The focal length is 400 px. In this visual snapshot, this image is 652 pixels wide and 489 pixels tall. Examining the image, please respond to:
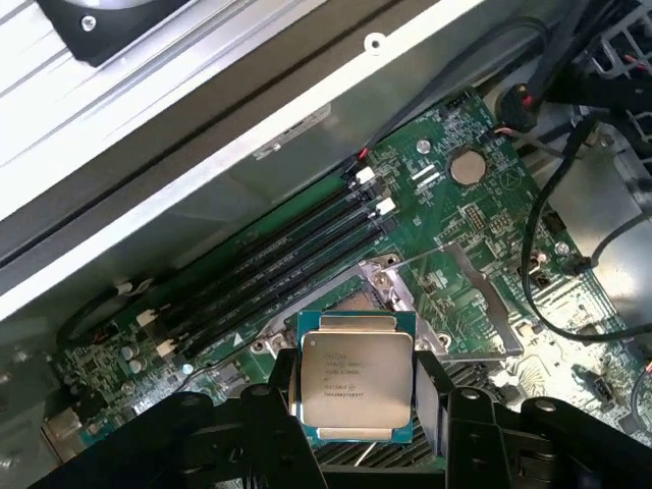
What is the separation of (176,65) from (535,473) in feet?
0.931

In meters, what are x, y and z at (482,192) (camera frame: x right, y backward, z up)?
(0.093, -0.237, 0.034)

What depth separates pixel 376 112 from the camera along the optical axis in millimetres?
177

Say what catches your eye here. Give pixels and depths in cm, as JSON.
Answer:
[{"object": "socket", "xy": [382, 295], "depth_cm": 23.4}, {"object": "cpu", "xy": [356, 375], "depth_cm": 13.7}]

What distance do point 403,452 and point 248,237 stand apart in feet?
0.521

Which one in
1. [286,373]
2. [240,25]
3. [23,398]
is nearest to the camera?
[286,373]

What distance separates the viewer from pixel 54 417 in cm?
22.2

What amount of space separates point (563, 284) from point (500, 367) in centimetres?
6.2

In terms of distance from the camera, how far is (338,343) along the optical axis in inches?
5.46

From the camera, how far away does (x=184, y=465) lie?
0.090 m

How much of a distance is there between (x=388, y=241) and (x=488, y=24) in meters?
0.123

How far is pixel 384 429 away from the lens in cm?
13.6

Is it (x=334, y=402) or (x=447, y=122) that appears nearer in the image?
(x=334, y=402)

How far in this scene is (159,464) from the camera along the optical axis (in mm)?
83

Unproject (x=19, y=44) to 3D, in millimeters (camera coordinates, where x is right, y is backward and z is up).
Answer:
(-206, -268, 138)

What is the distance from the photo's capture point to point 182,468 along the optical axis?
9.0 cm

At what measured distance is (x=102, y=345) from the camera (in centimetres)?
24.8

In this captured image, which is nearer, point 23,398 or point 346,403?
point 346,403
